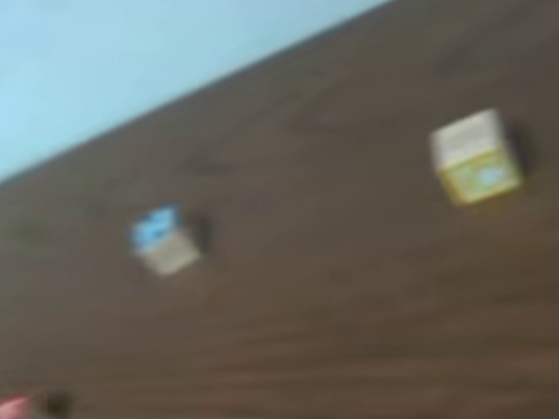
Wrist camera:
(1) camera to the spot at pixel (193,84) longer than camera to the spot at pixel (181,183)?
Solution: yep
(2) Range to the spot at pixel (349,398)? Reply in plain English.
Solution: The spot at pixel (349,398) sits 14.4 inches from the camera.
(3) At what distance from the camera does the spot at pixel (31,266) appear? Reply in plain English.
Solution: The scene depth at the spot at pixel (31,266) is 24.6 inches.
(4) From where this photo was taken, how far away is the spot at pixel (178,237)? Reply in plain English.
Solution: Looking through the camera, the spot at pixel (178,237) is about 19.4 inches away.
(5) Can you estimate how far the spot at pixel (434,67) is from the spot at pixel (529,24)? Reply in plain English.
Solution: distance from the spot at pixel (529,24) to the spot at pixel (434,67) is roughly 2.3 inches
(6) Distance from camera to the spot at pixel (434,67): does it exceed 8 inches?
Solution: yep
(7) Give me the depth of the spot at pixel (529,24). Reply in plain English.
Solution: Relative to the camera, the spot at pixel (529,24) sits at a depth of 18.9 inches.
